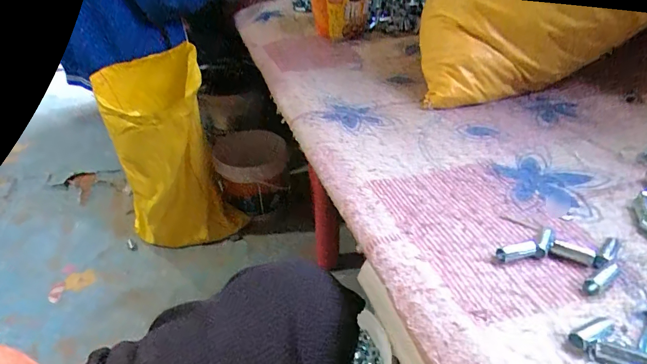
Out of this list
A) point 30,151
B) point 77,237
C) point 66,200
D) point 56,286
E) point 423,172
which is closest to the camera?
point 423,172

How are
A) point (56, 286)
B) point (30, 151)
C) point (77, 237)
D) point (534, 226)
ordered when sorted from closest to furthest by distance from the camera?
1. point (534, 226)
2. point (56, 286)
3. point (77, 237)
4. point (30, 151)

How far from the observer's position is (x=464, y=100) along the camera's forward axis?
57.9 cm

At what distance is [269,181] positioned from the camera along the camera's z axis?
108.5 centimetres

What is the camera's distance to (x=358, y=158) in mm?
486

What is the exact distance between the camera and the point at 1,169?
1.316 m

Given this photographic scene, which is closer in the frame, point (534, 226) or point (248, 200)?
point (534, 226)

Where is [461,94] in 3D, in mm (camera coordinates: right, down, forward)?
(197, -125, 568)

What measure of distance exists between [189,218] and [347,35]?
0.607 m

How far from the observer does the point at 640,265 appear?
0.334 metres

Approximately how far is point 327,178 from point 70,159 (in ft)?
4.108

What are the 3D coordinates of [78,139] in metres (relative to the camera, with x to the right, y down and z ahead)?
(-0.868, -0.149, 1.414)

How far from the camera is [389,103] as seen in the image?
0.618m

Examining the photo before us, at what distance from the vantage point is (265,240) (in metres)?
1.071

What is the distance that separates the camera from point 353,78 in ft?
2.433

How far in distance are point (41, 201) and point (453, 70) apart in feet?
4.142

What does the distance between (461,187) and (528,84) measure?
243 millimetres

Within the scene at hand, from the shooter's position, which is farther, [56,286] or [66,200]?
[66,200]

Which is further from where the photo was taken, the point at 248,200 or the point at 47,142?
the point at 47,142

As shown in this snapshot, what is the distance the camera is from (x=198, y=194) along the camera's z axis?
3.433ft

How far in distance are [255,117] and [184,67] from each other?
22.4cm

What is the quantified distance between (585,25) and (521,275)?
35.3cm

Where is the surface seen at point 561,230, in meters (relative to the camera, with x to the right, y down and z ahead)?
(0.218, 0.044, 0.365)
